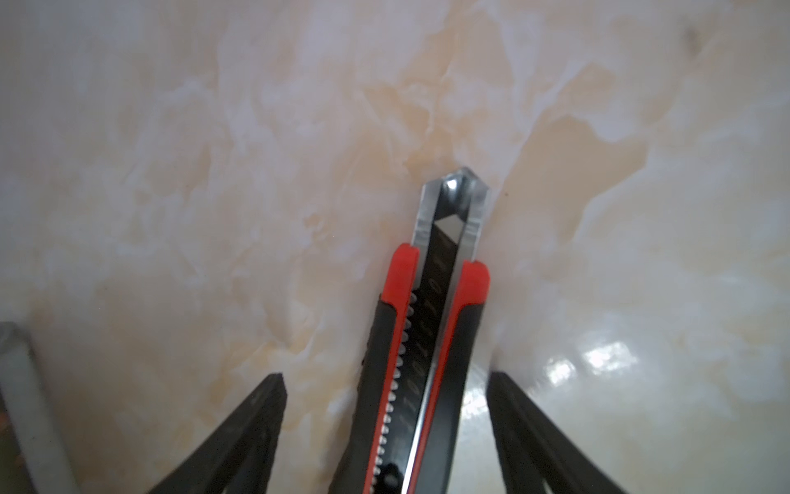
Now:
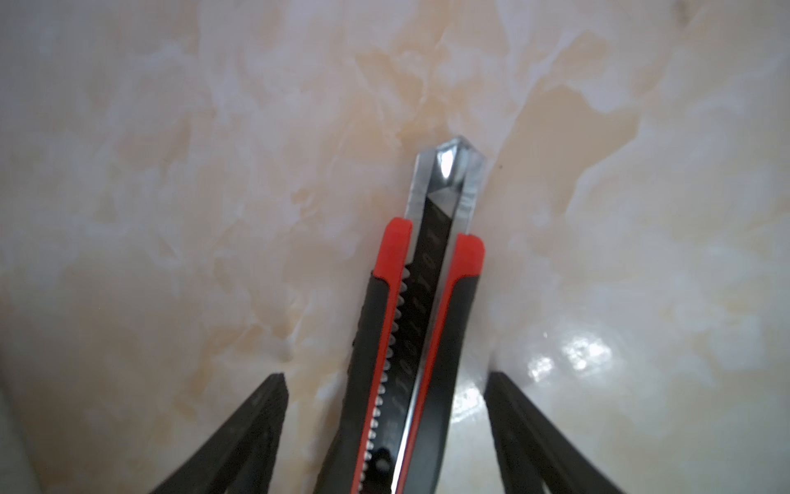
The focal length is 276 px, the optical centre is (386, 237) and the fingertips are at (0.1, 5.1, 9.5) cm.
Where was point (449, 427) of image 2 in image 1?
[455, 446]
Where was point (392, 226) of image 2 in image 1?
[399, 253]
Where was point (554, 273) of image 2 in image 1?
[562, 297]
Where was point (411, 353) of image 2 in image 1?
[418, 373]
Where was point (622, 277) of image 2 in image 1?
[631, 303]
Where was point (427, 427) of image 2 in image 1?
[434, 446]
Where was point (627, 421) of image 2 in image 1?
[637, 446]
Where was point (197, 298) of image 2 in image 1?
[217, 314]
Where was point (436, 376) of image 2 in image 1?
[442, 397]
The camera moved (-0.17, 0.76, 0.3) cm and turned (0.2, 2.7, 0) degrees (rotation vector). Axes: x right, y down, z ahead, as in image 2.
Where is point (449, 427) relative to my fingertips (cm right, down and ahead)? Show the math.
In image 1: (455, 446)
Lens distortion: small, but non-square pixels can throw off triangulation
Depth by eye ≈ 8.5 cm
Right of the camera ≈ 2.0 cm
Down from the camera ≈ 5.5 cm
From the fingertips = (right, down, depth) - fingertips = (2.0, 5.5, 8.5) - (0.1, 5.1, 9.5) = (1.9, 0.4, -1.0) cm
Between the fingers? yes
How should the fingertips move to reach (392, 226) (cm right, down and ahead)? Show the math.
In image 1: (399, 253)
Lens distortion: small, but non-square pixels can throw off triangulation
Depth by eye ≈ 8.1 cm
Right of the camera = (x - centre x) · depth / focal length = (392 - 386) · 8.1 / 276 = 0.2 cm
Down from the camera = (y - centre y) · depth / focal length = (226 - 237) · 8.1 / 276 = -0.3 cm
From the fingertips = (right, down, depth) - fingertips = (0.2, -0.3, 8.1) - (0.1, 5.1, 9.5) = (0.1, -5.4, -1.4) cm
Between the fingers? no
